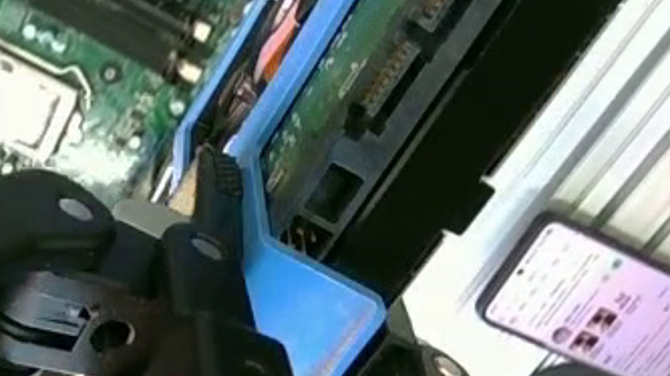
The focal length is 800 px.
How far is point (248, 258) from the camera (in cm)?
13.1
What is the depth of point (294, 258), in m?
0.130
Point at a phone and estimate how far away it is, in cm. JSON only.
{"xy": [576, 294], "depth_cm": 48.6}
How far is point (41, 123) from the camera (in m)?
0.421
